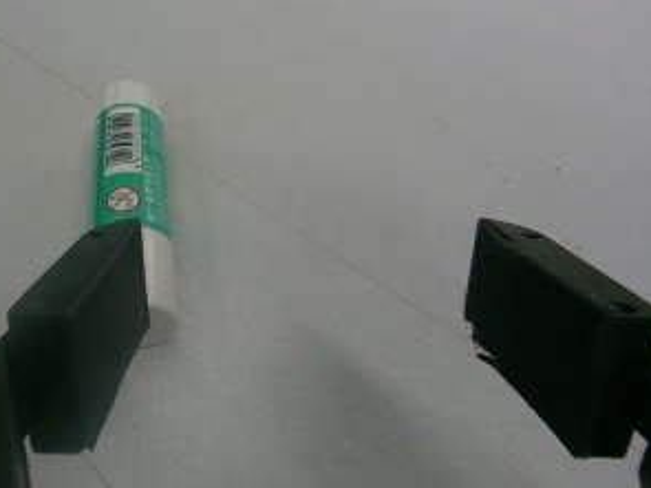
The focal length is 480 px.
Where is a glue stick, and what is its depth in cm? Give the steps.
Pixel: (129, 173)
Edges: (92, 217), (167, 210)
Size in pixels = √((167 − 92)² + (217 − 210)²) = 75 px
True size ≈ 2.2 cm
Depth = focal length × true size / size in pixels = 480 × 2.2 / 75 = 14.1 cm
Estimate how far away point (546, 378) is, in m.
0.08
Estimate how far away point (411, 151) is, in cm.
19.0
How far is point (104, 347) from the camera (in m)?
0.08
